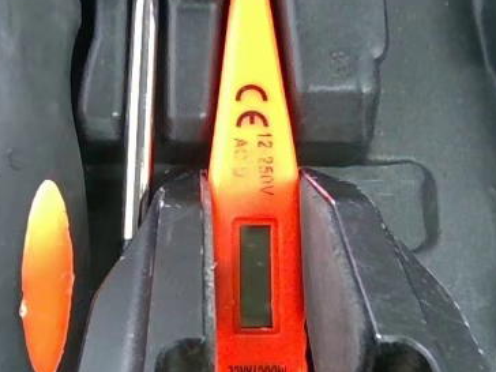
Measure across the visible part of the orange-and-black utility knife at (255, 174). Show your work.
Actual size: about 1.5 cm
Endpoints: (209, 176), (297, 174)
Size in pixels = sqrt((297 - 209)^2 + (176 - 174)^2) = 88 px
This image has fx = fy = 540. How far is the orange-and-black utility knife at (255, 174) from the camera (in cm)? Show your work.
Depth = focal length * actual size / size in pixels = 540 * 1.5 / 88 = 9.2 cm
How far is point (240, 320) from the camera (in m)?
0.087
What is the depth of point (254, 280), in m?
0.089
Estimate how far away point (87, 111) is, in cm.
9.7
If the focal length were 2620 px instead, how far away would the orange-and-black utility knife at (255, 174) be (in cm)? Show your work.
Depth = focal length * actual size / size in pixels = 2620 * 1.5 / 88 = 44.7 cm
